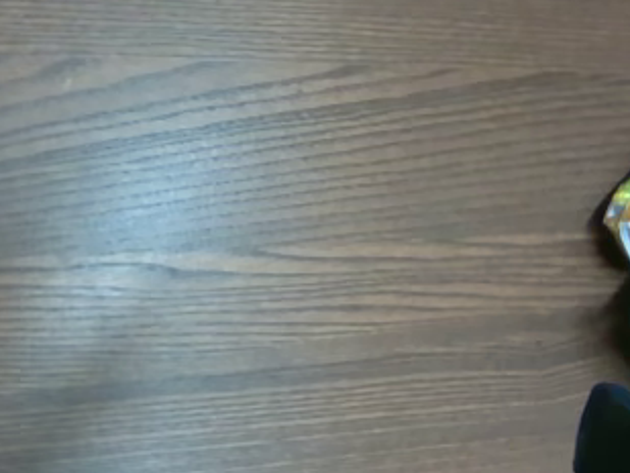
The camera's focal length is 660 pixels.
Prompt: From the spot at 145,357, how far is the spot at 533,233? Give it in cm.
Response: 28.3 cm.

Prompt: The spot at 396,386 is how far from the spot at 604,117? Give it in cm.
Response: 26.3 cm.

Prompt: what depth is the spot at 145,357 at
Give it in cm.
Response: 37.8 cm.

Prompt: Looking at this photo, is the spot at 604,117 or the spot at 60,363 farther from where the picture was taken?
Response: The spot at 604,117.

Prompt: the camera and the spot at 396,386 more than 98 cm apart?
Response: Nope.

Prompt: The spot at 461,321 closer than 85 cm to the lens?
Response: Yep.

